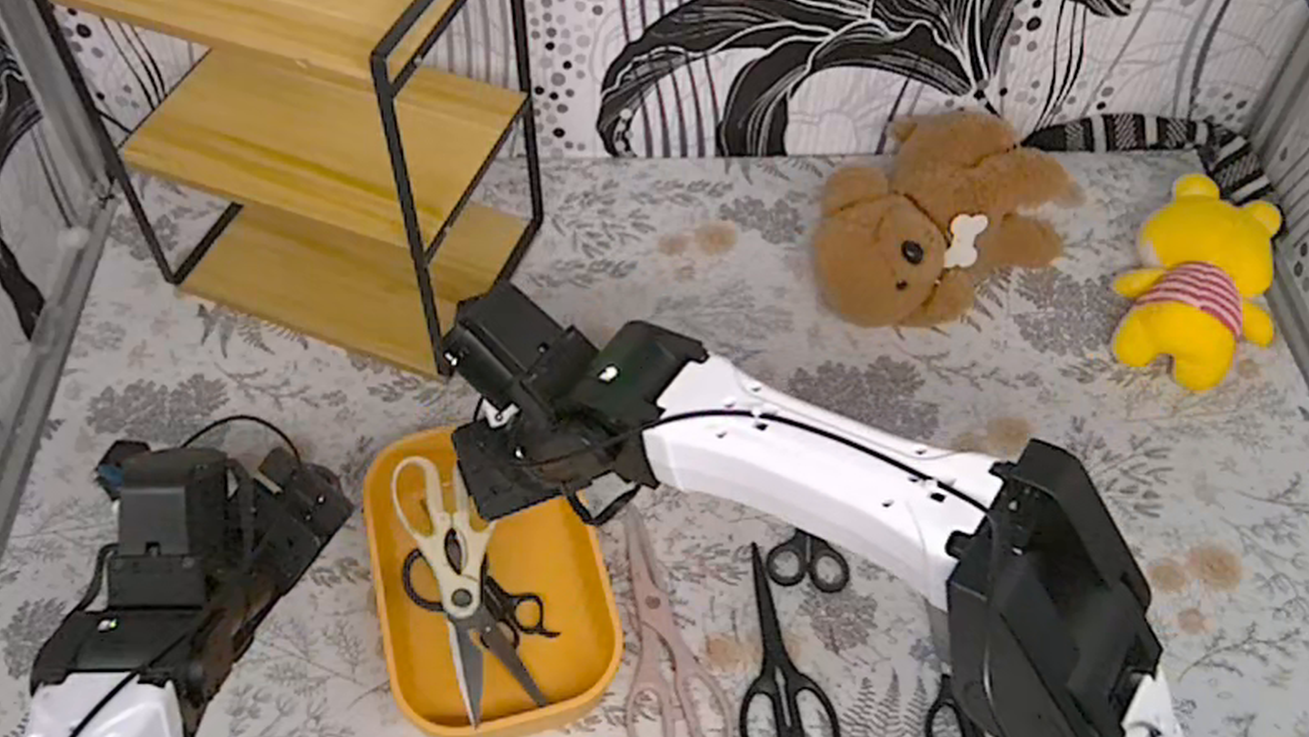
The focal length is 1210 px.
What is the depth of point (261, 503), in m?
0.774
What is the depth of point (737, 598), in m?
0.940
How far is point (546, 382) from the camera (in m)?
0.703
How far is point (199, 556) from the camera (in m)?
0.655
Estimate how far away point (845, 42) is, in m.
1.174
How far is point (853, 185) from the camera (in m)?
1.098
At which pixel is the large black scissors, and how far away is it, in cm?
(785, 714), 87.7 cm
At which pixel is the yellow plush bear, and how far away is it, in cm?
(1203, 283), 102.8 cm
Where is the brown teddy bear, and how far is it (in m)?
(905, 246), 1.032 m
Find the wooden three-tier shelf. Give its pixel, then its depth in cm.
(294, 100), 104.4 cm
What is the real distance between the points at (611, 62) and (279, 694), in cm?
64.7
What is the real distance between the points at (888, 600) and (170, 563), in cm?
54.4
